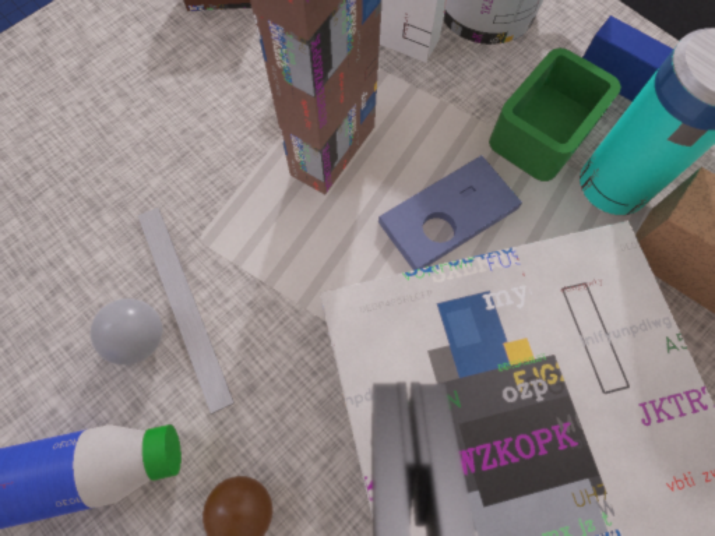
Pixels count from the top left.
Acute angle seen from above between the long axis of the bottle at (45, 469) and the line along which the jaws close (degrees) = 13
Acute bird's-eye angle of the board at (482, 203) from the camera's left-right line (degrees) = 33
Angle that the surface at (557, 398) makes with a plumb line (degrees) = 90
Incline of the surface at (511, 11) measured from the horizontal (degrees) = 87
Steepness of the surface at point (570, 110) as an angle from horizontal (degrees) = 0
